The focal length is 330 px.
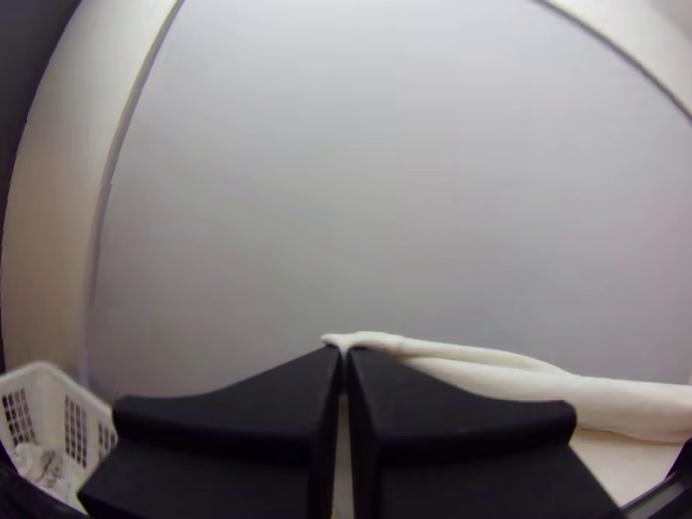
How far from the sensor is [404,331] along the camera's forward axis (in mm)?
650

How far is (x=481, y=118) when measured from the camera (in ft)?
1.965

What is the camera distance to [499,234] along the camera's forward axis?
620 mm

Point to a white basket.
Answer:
(48, 408)

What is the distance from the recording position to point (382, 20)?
58.9 centimetres

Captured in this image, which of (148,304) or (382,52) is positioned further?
(148,304)

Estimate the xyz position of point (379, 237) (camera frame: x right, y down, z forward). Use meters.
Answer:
(0.064, -0.042, 0.636)

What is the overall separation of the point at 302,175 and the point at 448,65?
1.282ft

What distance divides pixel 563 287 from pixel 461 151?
0.373 m

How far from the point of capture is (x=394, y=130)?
2.014ft

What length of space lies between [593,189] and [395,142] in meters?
0.476

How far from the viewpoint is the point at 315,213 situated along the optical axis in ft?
2.095

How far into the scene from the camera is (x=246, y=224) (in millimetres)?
649

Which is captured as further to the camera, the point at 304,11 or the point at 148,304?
the point at 148,304

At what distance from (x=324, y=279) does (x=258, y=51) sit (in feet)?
1.716

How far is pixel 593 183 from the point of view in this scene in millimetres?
593

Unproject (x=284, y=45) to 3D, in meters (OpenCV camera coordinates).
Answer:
(-0.133, -0.468, 0.607)
